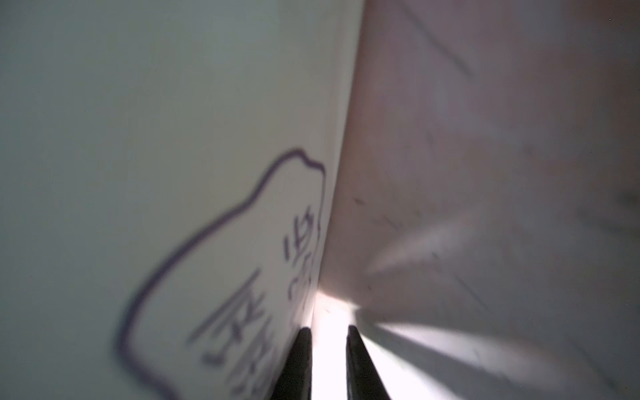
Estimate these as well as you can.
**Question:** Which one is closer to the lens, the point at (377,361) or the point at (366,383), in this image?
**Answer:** point at (366,383)

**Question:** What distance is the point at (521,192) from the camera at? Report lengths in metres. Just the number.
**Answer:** 0.052

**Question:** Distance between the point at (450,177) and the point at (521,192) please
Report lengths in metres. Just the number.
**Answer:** 0.015

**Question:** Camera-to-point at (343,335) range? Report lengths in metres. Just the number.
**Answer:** 0.151

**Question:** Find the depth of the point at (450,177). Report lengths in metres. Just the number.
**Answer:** 0.058

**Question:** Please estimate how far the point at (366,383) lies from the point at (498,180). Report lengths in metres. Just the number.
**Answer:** 0.062

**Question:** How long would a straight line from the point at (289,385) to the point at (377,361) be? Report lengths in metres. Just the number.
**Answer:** 0.098

